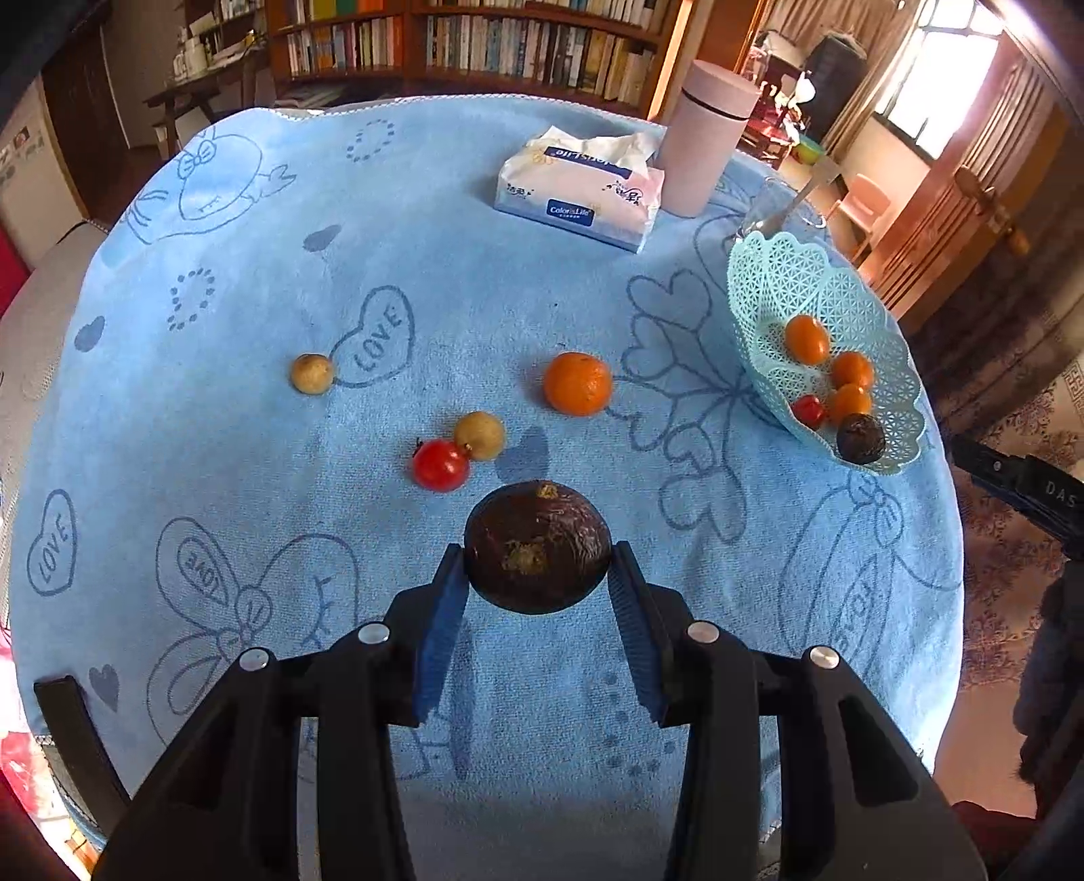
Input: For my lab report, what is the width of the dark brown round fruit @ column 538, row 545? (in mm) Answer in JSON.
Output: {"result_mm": 41}
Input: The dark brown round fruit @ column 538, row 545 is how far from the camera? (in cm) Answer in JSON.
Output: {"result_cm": 10.9}
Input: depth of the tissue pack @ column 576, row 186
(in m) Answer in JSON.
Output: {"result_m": 0.275}
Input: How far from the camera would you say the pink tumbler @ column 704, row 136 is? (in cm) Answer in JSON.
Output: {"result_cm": 26.2}
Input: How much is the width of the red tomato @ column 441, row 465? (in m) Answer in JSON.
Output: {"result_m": 0.030}
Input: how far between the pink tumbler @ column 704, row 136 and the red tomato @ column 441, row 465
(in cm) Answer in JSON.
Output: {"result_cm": 34.0}
